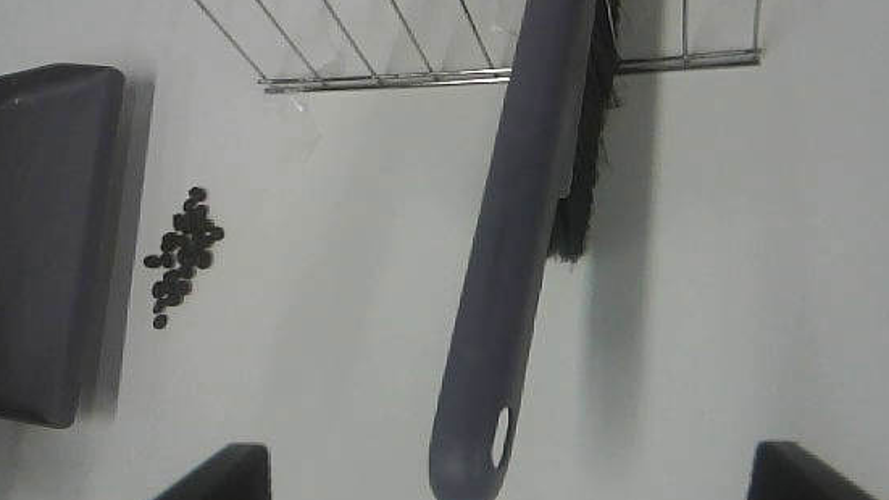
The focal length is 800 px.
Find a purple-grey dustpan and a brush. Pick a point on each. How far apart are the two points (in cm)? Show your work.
Purple-grey dustpan: pixel (49, 239), depth: about 52.0 cm
Brush: pixel (509, 254), depth: about 30.8 cm
Gap in the image plane: about 29.4 cm
Depth gap = 52.0 - 30.8 = 21.2 cm
Distance = sqrt(gap in the image plane^2 + depth gap^2) = sqrt(29.4^2 + 21.2^2) = 36.2 cm
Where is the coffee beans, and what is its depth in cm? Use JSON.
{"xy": [187, 254], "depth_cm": 49.4}
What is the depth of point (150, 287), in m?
0.50
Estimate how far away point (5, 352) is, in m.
0.51
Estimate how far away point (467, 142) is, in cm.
46.9
